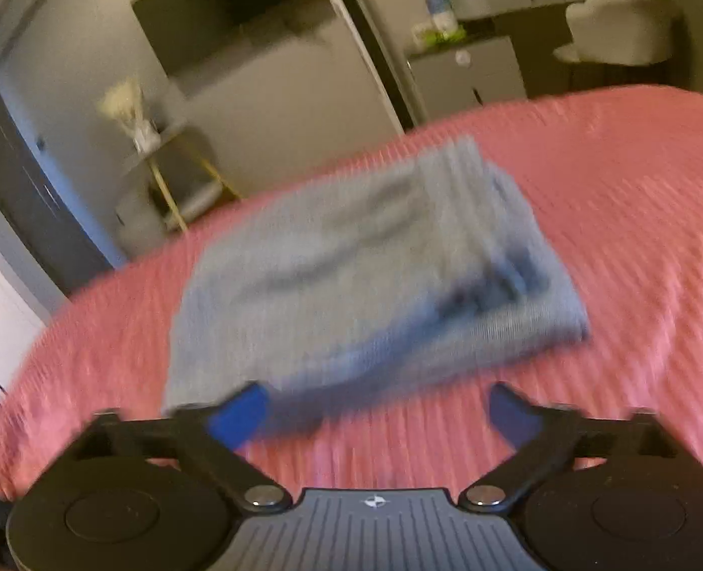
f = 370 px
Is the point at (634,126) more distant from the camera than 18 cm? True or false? true
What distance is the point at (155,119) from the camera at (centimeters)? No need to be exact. Roughly 188 cm.
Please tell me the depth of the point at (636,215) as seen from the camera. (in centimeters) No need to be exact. 27 cm, roughly.
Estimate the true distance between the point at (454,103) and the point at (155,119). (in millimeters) They're about 1687 mm apart.
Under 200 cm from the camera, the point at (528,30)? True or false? true
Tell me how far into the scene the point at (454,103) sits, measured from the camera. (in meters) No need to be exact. It's 1.34 m away.
